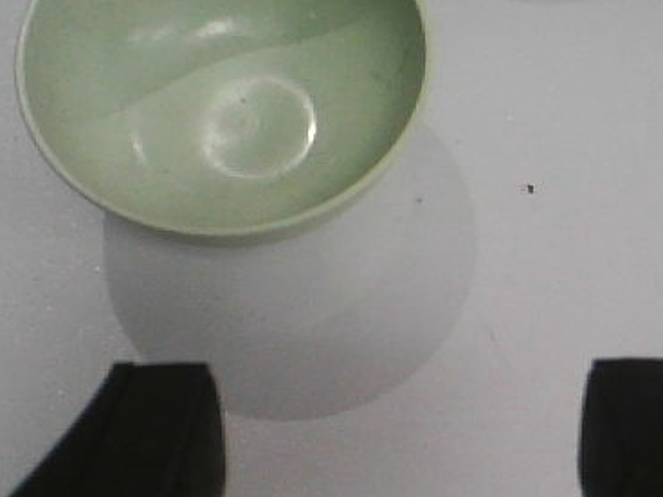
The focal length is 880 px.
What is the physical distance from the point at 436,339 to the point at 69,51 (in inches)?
6.59

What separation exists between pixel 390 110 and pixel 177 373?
0.23m

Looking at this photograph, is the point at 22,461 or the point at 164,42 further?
the point at 164,42

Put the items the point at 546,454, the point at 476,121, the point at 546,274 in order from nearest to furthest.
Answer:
the point at 546,454 < the point at 546,274 < the point at 476,121

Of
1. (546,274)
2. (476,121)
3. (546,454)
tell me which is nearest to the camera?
(546,454)

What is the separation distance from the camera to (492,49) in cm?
36.2

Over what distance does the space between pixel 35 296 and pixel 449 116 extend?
0.555ft

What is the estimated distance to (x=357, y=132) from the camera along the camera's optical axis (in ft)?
1.12

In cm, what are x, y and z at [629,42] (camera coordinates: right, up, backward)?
(12.5, 8.7, -36.3)

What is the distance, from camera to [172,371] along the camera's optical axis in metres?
0.11

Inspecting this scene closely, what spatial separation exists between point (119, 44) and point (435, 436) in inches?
7.56

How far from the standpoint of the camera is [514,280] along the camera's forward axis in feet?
1.06

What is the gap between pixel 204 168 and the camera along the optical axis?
343mm

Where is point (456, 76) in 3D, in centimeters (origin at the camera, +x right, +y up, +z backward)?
(5.1, 7.1, -35.8)

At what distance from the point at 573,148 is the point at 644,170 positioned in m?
0.03

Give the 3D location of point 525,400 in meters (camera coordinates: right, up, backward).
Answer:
(0.067, -0.053, -0.308)

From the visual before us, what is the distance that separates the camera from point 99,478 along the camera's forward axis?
92 mm

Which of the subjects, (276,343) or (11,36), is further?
(11,36)

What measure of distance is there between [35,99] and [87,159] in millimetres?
30

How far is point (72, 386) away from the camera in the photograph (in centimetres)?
31.1

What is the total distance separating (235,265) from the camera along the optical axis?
32.7cm

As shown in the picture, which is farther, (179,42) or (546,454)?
(179,42)

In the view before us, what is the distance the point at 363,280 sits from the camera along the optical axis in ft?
1.06
